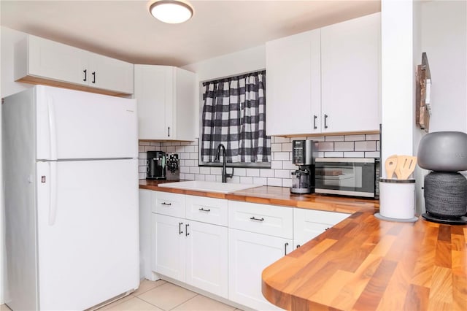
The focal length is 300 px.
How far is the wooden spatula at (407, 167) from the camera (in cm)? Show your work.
Edge pixels: (405, 155), (405, 179)
True size parallel to the image plane ~ 10.8 cm
Size in pixels = 179 - 155 = 24 px
Depth = focal length * true size / size in pixels = 300 * 10.8 / 24 = 135.0 cm
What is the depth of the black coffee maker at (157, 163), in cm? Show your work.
Edge pixels: (156, 150), (156, 179)
True size parallel to the image plane ~ 33.3 cm
Size in pixels = 179 - 150 = 29 px
Depth = focal length * true size / size in pixels = 300 * 33.3 / 29 = 344.5 cm
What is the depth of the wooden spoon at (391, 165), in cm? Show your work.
Edge pixels: (391, 155), (391, 178)
True size parallel to the image plane ~ 10.6 cm
Size in pixels = 178 - 155 = 23 px
Depth = focal length * true size / size in pixels = 300 * 10.6 / 23 = 138.3 cm
